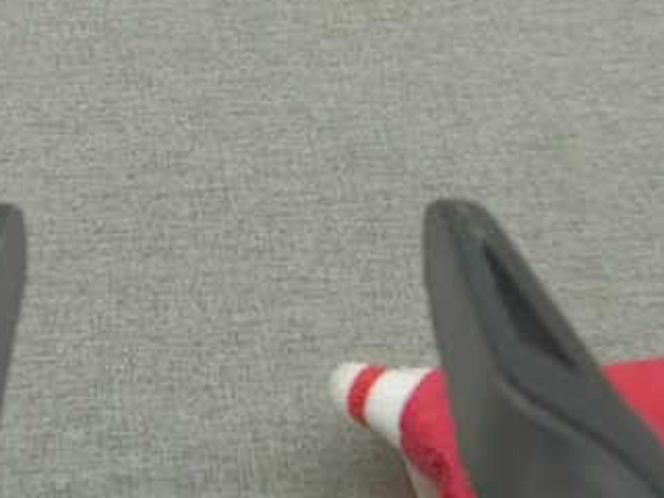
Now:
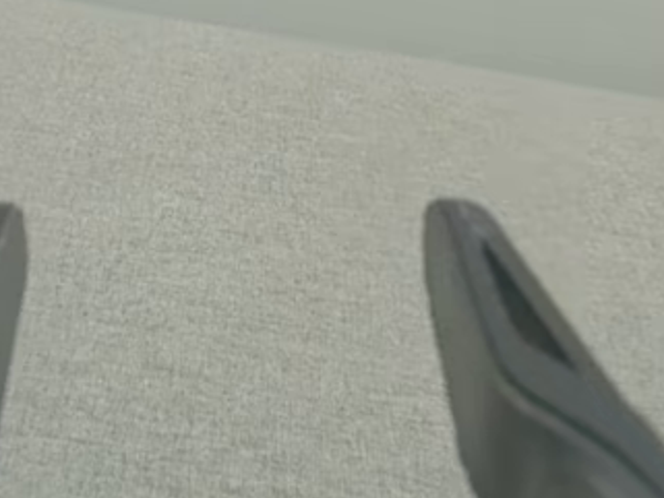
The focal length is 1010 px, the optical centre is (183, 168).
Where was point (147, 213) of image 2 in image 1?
out of view
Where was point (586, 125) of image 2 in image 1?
out of view
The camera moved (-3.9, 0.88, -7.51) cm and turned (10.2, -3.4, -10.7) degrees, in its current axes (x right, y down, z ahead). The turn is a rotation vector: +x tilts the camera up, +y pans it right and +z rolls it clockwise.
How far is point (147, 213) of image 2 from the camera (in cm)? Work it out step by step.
In image 1: out of view, so can't triangulate
Depth ≈ 34.6 cm
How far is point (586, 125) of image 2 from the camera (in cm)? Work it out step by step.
In image 1: out of view, so can't triangulate
Depth ≈ 45.7 cm
